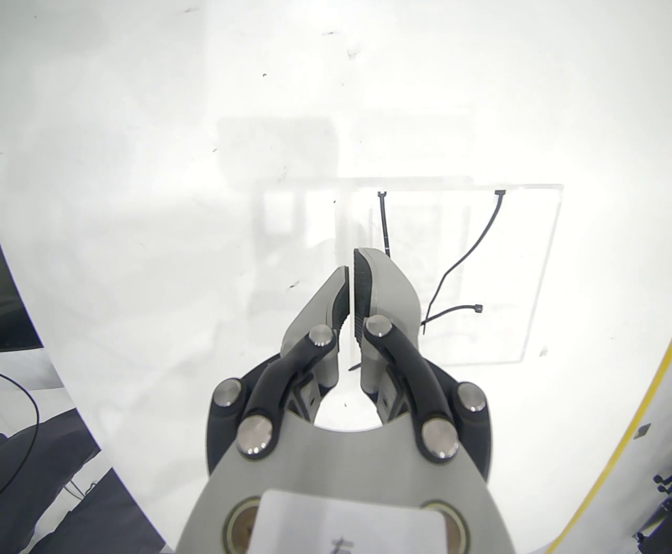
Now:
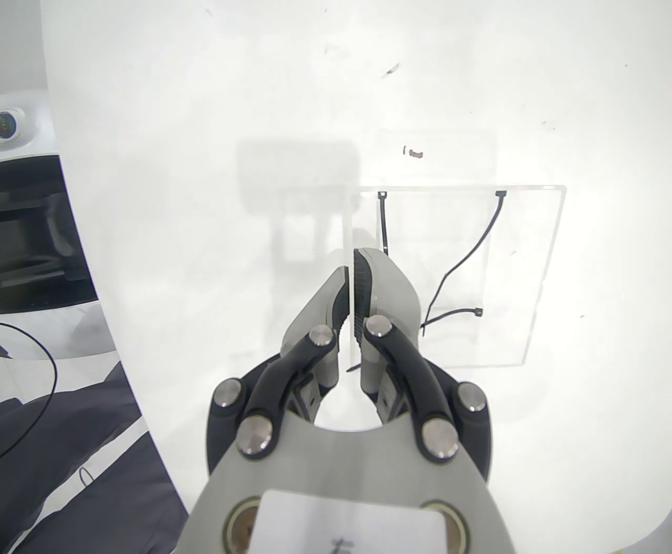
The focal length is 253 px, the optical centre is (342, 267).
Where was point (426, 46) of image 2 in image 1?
[315, 268]
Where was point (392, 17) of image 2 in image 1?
[288, 249]
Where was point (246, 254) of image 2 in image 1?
[194, 395]
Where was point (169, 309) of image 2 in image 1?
[140, 428]
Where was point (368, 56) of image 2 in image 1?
[272, 276]
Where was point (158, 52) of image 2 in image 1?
[107, 267]
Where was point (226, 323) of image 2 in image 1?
[184, 436]
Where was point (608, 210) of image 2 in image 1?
[461, 360]
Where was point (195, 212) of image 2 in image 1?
[152, 371]
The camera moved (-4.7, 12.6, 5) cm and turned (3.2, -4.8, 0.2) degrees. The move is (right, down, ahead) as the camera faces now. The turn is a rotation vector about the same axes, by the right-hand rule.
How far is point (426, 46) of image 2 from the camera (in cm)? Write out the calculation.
Same point in image 1: (315, 268)
Lens distortion: too large to triangulate
Depth by eye: about 12.6 cm
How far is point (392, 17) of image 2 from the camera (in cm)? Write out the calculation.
Same point in image 1: (288, 249)
Lens distortion: too large to triangulate
Depth by eye: about 12.2 cm
